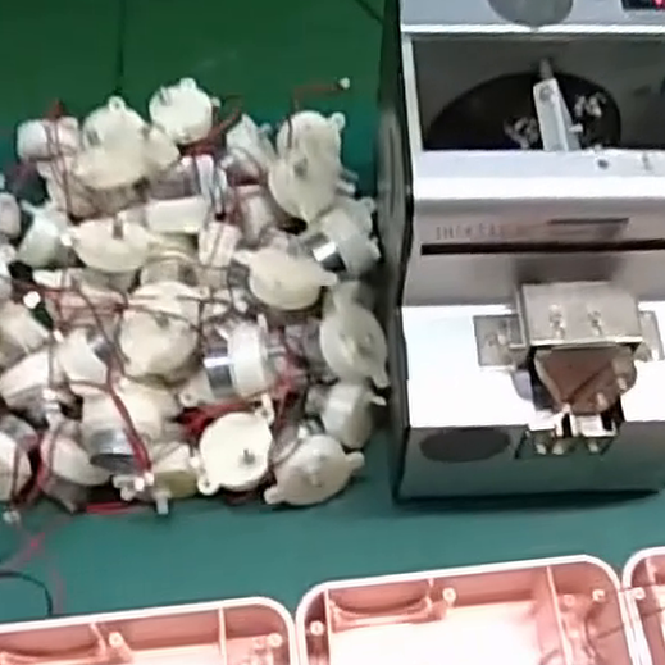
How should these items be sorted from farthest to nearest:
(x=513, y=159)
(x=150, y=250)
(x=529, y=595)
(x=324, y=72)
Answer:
(x=324, y=72)
(x=150, y=250)
(x=529, y=595)
(x=513, y=159)

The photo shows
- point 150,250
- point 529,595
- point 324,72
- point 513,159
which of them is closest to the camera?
point 513,159

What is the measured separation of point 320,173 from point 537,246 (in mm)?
154

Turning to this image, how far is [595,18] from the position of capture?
0.377 meters

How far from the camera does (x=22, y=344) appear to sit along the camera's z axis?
436mm

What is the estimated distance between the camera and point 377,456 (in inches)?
17.05

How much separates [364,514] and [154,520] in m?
0.093

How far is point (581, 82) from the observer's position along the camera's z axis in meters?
0.406

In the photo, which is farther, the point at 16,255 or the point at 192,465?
the point at 16,255

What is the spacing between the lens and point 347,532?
16.89 inches

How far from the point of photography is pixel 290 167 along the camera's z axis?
455 mm

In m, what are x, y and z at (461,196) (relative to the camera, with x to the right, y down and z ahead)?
(0.046, -0.048, 0.337)

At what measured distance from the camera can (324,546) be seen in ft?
1.408

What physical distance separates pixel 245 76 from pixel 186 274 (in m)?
0.185

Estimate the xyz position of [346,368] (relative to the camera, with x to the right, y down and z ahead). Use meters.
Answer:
(0.006, 0.016, 0.418)

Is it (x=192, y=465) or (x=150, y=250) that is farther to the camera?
(x=150, y=250)

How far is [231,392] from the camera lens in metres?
0.412

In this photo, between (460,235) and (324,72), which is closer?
(460,235)

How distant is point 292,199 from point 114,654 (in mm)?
214

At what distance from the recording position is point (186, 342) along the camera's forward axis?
0.415 metres

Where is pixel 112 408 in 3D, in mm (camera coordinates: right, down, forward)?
(-89, 31, 392)

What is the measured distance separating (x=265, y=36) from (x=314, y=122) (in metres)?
0.136

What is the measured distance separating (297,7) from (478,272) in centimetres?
30.5
